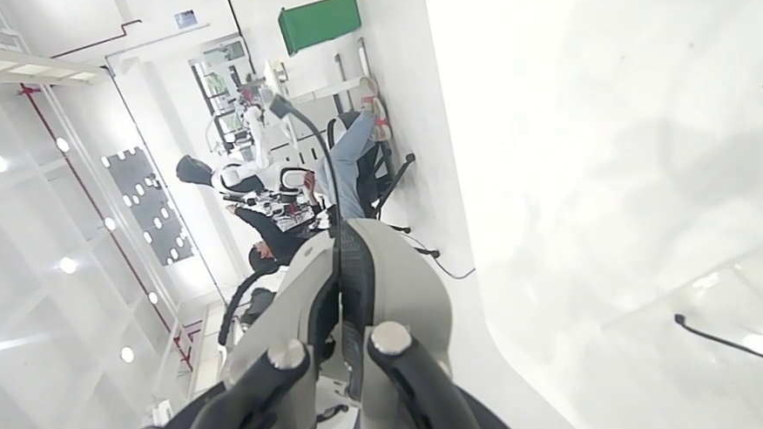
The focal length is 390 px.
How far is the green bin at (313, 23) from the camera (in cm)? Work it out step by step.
Real size ≈ 48.0 cm
Edge pixels: (282, 33), (358, 13)
Apparent size = sqrt((358 - 282)^2 + (33 - 13)^2) = 79 px
Depth = focal length * real size / apparent size = 390 * 48.0 / 79 = 237.0 cm
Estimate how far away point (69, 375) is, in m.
4.694
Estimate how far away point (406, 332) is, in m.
0.089
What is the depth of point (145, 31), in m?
5.899
